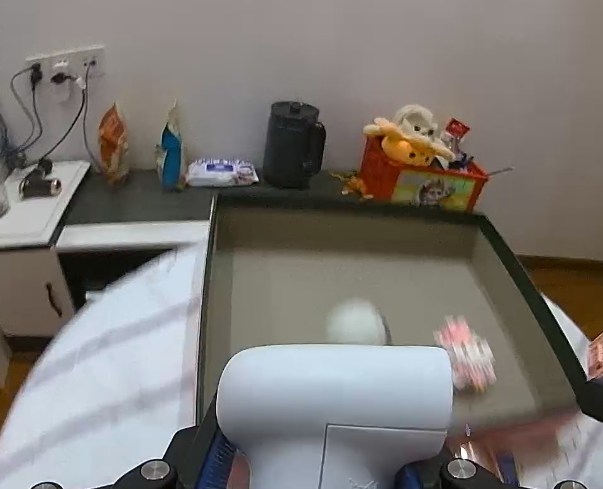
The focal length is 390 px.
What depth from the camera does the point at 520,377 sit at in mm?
287

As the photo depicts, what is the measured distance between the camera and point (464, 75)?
3.522ft

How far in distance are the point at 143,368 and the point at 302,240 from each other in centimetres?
19.1

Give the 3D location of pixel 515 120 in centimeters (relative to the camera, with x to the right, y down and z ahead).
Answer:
(75.7, -46.9, 119.4)

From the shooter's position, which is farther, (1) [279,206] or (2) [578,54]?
(2) [578,54]

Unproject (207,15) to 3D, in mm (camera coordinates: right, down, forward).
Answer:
(-241, -611, 870)

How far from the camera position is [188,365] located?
0.262m

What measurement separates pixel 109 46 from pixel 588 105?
167.1 cm

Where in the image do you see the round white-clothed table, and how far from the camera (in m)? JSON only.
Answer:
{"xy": [106, 361], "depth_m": 0.250}

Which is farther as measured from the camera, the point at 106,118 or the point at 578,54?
the point at 578,54

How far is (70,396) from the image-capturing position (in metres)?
0.221

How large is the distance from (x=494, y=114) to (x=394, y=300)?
113.3 centimetres

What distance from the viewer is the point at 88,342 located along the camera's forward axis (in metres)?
0.261

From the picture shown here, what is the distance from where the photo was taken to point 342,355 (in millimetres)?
84

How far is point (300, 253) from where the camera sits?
37.1cm

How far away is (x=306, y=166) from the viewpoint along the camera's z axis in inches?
40.77

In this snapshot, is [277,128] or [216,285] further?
[277,128]

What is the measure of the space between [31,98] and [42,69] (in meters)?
0.093

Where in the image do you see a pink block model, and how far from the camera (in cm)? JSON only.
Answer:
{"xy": [464, 353], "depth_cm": 26.7}

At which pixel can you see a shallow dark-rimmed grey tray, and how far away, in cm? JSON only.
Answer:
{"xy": [515, 267], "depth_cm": 33.0}
